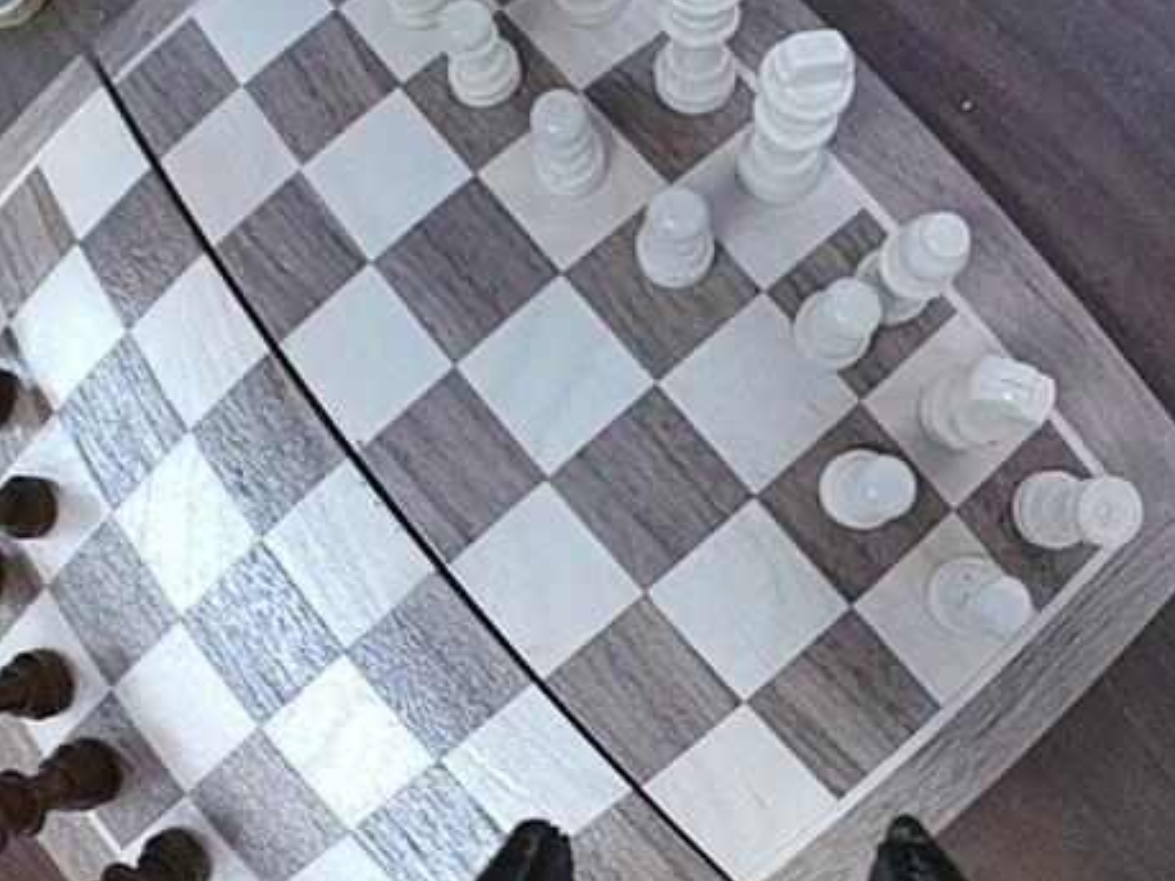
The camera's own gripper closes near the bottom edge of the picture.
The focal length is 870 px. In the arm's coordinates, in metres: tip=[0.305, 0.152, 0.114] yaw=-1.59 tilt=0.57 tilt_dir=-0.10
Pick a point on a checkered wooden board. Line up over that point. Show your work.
Checkered wooden board: pixel (605, 444)
Going straight down, the gripper lands at: (701, 718)
Error right in the picture ≈ -0.019 m
Error up in the picture ≈ 0.057 m
Picture right, in the arm's axes = (cos(yaw), sin(yaw)) = (cos(-1.59), sin(-1.59)) = (-0.019, -1.000)
Picture up, in the arm's axes = (-sin(yaw), cos(yaw)) = (1.000, -0.019)
Move = error right × picture right + error up × picture up = -0.019 × (-0.019, -1.000) + 0.057 × (1.000, -0.019) = (0.057, 0.018) m
Goal = tip + move = (0.305, 0.152) + (0.057, 0.018) = (0.362, 0.170) m
Distance to move = √(0.057² + 0.018²) = 0.060 m
Lined up before moving (within 0.02 m)? 0.060 ≥ 0.02, so no
